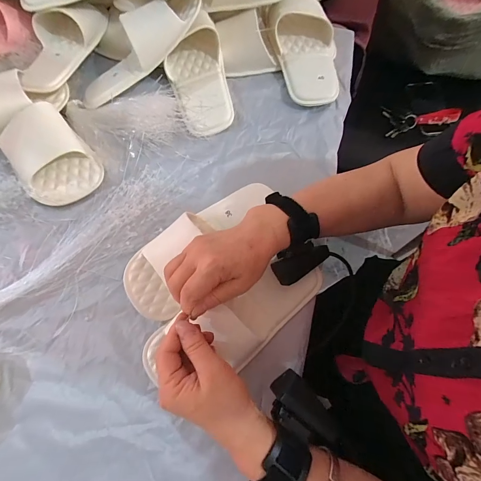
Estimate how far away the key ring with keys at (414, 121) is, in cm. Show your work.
Edges: (381, 113), (462, 114)
Actual size ≈ 20.2 cm
Size in the image = sqrt((462 - 381)^2 + (114 - 113)^2) = 81 px
Focal length ≈ 300 px
Distance from the camera = focal length * actual size / size in the image = 300 * 20.2 / 81 = 74.8 cm
